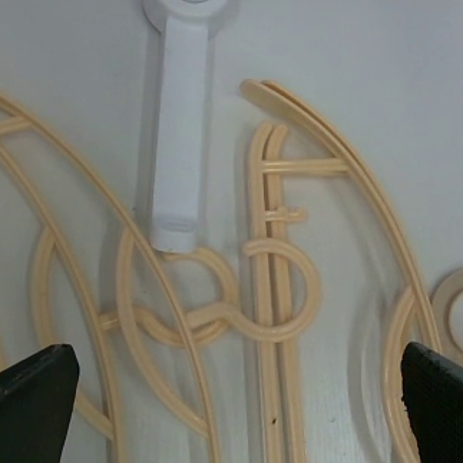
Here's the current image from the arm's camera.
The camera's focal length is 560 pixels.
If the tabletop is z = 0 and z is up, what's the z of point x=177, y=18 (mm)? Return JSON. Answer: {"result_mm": 21}
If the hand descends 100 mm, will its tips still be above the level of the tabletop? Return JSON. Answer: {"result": true}
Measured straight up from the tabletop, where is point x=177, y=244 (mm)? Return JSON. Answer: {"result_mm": 19}
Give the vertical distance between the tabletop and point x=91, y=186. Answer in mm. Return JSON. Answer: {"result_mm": 0}
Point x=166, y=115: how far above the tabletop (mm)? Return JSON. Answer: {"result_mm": 18}
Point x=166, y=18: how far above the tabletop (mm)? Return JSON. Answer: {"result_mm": 19}
